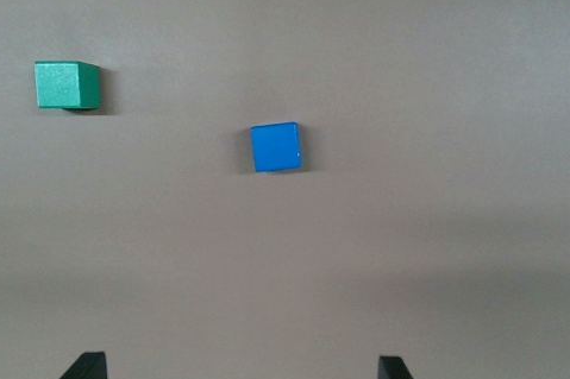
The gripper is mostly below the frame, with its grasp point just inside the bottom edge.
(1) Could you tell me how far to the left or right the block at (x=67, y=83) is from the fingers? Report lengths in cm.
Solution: left by 21.4 cm
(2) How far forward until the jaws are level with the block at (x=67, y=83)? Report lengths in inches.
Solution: 13.9 in
